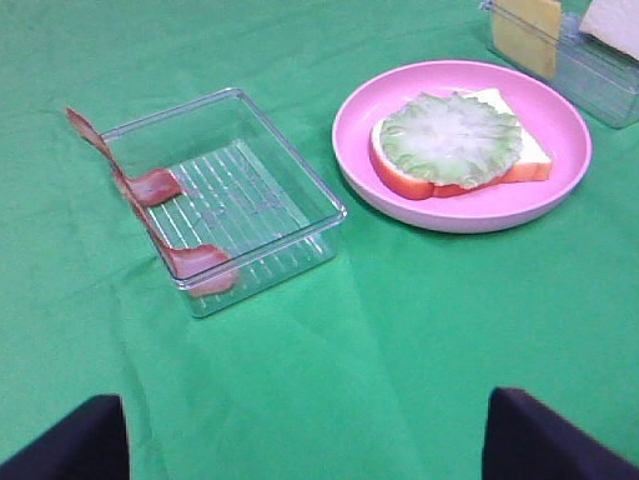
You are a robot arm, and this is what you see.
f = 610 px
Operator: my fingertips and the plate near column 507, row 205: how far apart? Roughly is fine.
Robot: 17in
